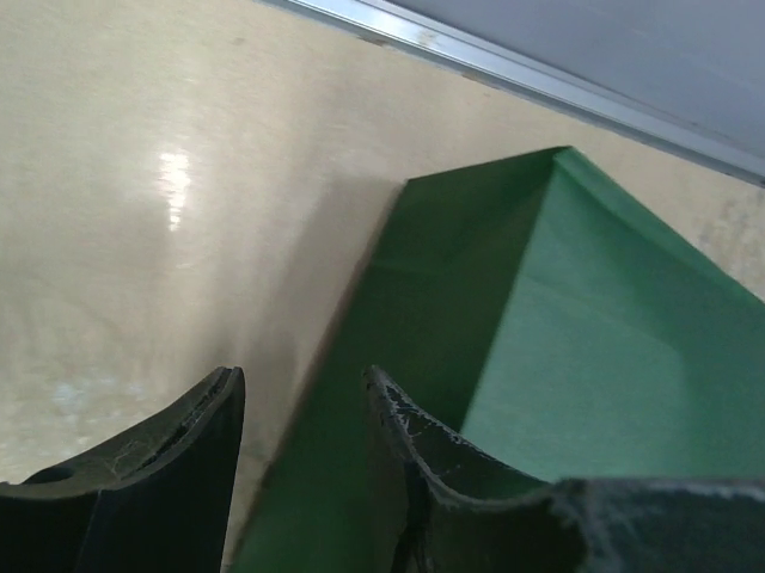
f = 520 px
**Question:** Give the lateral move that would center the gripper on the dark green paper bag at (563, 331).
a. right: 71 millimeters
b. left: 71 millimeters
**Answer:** a

